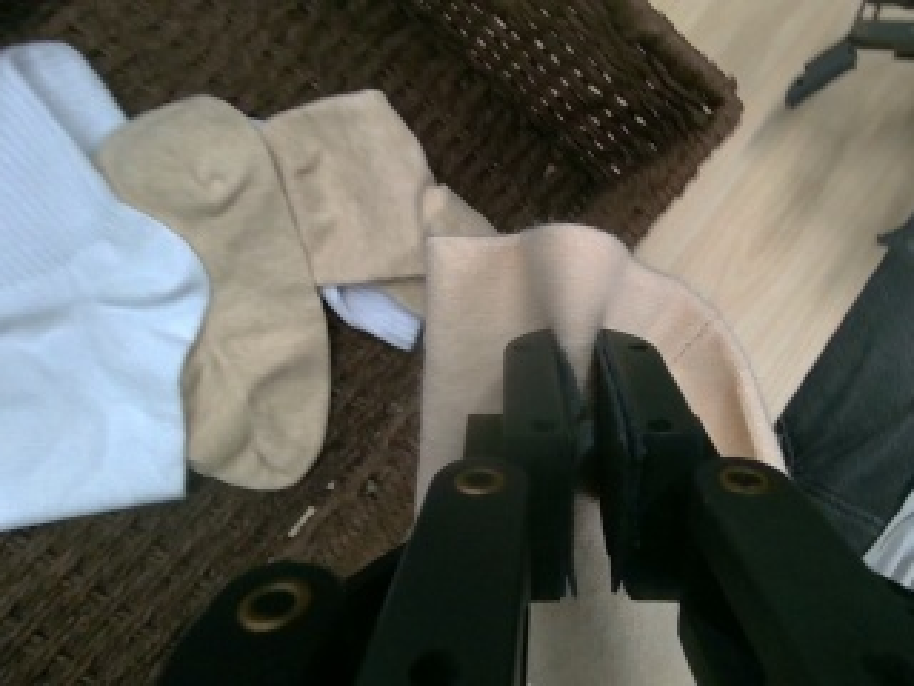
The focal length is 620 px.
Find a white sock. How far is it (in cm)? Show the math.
Pixel: (75, 278)
Edge pixels: (39, 521), (94, 76)
Apparent size = √((94 − 39)² + (521 − 76)²) = 448 px
True size ≈ 18.1 cm
Distance from the camera = focal length × true size / apparent size = 620 × 18.1 / 448 = 25.0 cm
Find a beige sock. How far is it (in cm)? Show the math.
Pixel: (187, 164)
Edge pixels: (171, 107), (286, 484)
Apparent size = √((286 − 171)² + (484 − 107)²) = 394 px
True size ≈ 16.3 cm
Distance from the camera = focal length × true size / apparent size = 620 × 16.3 / 394 = 25.6 cm
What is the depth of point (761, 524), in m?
0.06
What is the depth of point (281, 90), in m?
0.29
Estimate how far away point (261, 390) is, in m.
0.27
